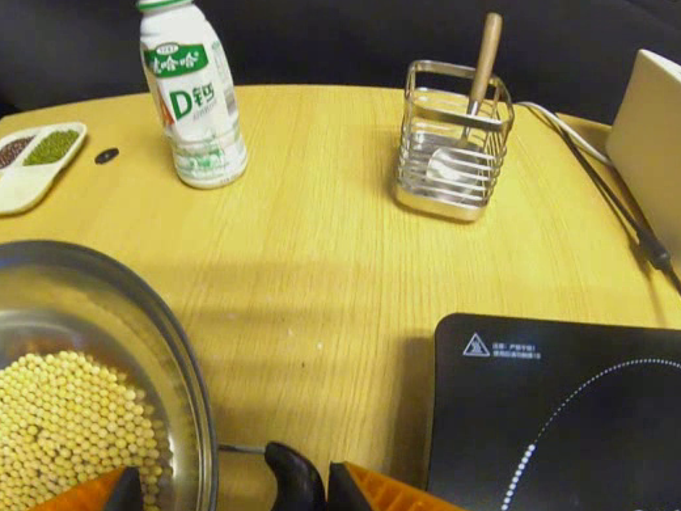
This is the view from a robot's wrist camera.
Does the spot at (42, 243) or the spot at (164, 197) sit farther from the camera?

spot at (164, 197)

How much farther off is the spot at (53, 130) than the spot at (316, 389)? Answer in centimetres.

19.2

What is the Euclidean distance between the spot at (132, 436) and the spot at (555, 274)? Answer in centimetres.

32.6

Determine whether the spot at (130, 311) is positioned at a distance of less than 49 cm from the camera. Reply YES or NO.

YES

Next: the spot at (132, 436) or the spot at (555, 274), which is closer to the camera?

spot at (132, 436)

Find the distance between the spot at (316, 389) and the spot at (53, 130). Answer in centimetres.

49.1

